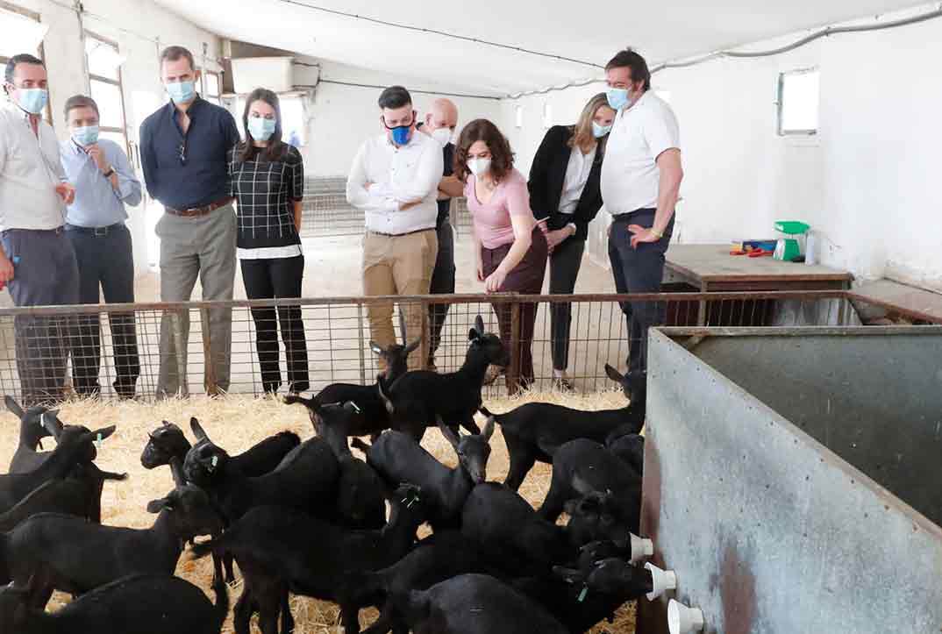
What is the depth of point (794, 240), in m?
4.90
